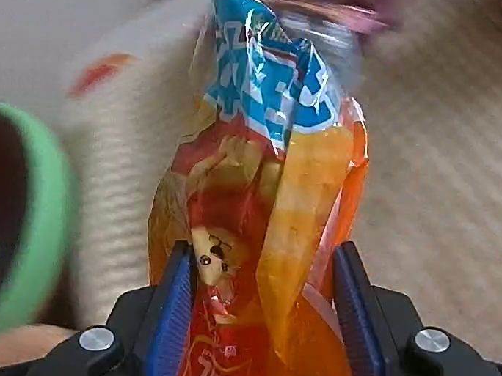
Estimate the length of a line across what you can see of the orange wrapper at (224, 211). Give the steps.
Actual span ~ 5.9 cm
Opposite edges: (150, 214), (356, 208)
Span in pixels = sqrt((356 - 150)**2 + (214 - 208)**2) = 206 px
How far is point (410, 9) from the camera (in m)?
0.31
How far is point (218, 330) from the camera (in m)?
0.11
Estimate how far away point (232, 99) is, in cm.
11.7
